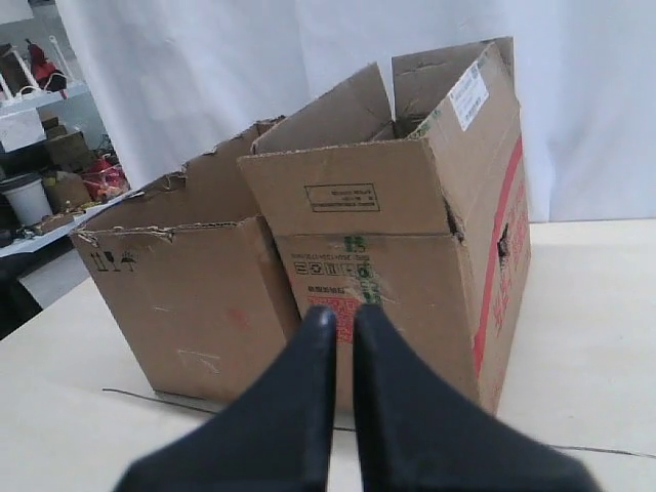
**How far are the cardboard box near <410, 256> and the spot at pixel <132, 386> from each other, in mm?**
Approx. 380 millimetres.

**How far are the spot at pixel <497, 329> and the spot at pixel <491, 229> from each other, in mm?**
Approx. 83 millimetres.

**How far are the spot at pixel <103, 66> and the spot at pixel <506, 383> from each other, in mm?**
Approx. 719 millimetres.

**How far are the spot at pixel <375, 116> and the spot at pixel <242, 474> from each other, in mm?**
Approx. 512 millimetres.

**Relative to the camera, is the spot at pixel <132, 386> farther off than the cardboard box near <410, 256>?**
Yes.

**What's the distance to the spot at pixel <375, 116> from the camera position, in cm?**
Approx. 53.9 centimetres.

